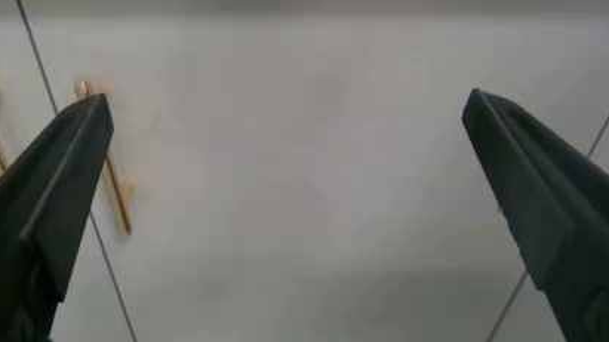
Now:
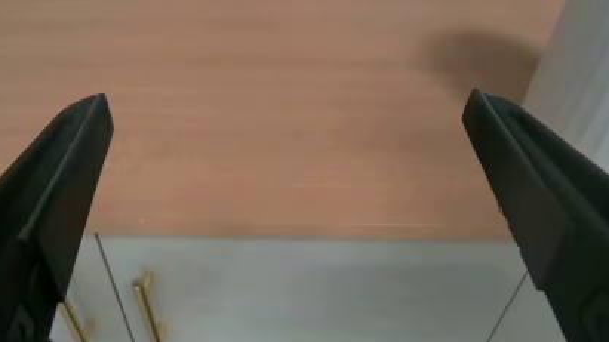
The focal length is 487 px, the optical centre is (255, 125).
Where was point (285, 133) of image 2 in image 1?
out of view
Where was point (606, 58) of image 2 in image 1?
out of view
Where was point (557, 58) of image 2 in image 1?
out of view
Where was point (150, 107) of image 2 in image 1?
out of view
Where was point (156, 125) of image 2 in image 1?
out of view
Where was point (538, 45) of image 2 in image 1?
out of view
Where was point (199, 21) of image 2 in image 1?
out of view
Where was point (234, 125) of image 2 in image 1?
out of view
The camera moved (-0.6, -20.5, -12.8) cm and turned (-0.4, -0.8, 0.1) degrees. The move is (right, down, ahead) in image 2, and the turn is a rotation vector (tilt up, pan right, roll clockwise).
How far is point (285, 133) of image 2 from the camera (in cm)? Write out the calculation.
Same point in image 1: out of view, so can't triangulate
Estimated depth ~ 46.2 cm
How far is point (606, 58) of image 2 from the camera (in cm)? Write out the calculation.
Same point in image 1: out of view, so can't triangulate
Estimated depth ~ 35.2 cm
